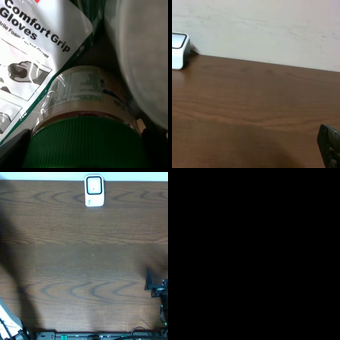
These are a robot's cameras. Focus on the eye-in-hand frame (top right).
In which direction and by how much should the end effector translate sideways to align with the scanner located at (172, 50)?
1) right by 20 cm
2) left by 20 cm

2

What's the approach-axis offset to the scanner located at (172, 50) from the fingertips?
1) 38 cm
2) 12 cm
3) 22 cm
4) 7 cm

1

